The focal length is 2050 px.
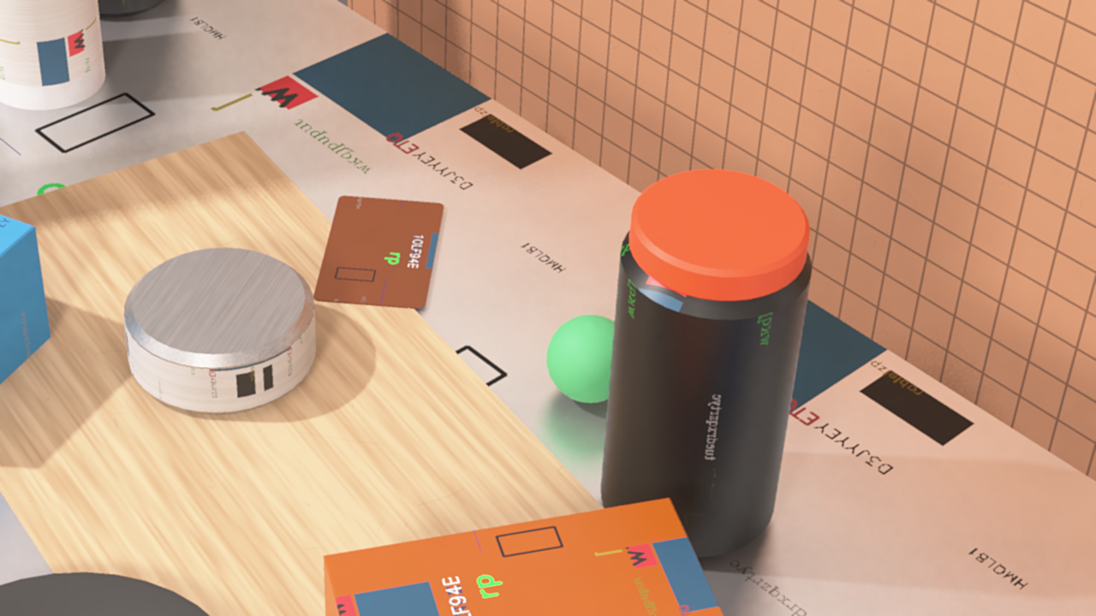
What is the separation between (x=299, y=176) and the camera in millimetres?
1061

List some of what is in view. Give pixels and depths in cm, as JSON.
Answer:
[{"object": "can", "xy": [220, 330], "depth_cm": 90.6}, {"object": "jar", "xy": [706, 352], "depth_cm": 78.2}]

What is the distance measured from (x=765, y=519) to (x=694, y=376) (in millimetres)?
100

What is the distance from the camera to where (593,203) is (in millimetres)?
1055

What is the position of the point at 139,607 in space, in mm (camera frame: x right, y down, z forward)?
(-161, 118, 807)

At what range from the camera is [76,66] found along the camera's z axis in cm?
109.2

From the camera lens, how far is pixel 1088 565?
86.7 centimetres

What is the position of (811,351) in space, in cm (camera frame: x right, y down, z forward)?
(12.4, 2.0, 97.0)

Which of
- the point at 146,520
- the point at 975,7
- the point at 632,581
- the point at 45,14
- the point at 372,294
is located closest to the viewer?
the point at 632,581

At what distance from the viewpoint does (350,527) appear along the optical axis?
0.864 meters

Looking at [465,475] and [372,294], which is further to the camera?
[372,294]

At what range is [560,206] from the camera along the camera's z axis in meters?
1.051

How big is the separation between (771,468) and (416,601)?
17.6 centimetres

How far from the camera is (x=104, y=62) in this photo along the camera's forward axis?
3.731ft

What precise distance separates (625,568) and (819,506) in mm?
159

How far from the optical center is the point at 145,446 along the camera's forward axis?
0.897m

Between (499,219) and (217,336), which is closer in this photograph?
(217,336)

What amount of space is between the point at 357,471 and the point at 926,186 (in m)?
0.504
